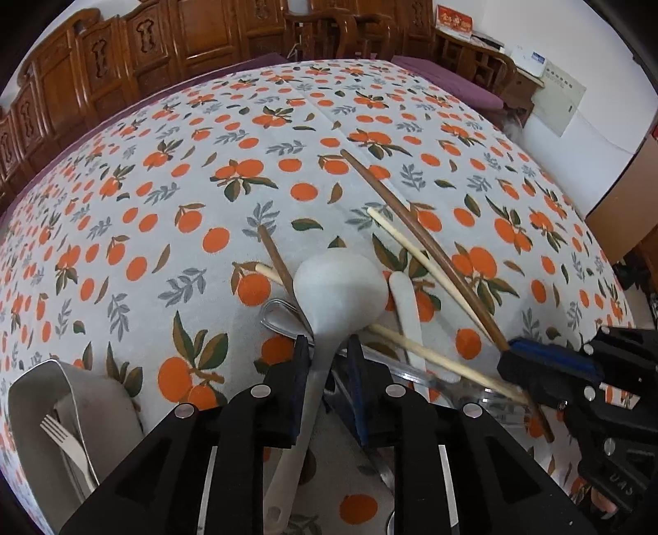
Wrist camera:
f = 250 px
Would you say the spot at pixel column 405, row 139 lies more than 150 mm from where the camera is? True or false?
True.
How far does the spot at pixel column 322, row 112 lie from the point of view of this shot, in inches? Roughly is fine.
Roughly 10 in.
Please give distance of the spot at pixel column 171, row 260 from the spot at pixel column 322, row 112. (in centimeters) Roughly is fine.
Roughly 24 cm.
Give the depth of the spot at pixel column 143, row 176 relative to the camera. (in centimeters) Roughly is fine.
Roughly 20 cm.
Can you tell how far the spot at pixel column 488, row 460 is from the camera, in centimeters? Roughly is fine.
Roughly 4 cm.
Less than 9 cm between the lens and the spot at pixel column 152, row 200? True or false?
False.
